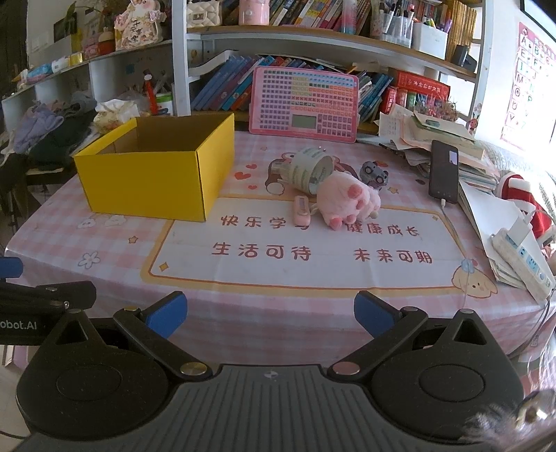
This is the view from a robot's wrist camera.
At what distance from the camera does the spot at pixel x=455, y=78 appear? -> about 687 mm
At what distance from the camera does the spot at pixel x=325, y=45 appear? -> about 734 mm
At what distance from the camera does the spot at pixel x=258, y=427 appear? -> about 39 mm
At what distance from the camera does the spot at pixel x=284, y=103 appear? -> about 686 mm
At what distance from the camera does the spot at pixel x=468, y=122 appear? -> about 606 mm
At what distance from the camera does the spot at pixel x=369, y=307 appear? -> about 114 mm
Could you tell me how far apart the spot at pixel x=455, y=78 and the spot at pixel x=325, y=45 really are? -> about 533 mm
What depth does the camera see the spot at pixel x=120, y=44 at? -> about 547 mm
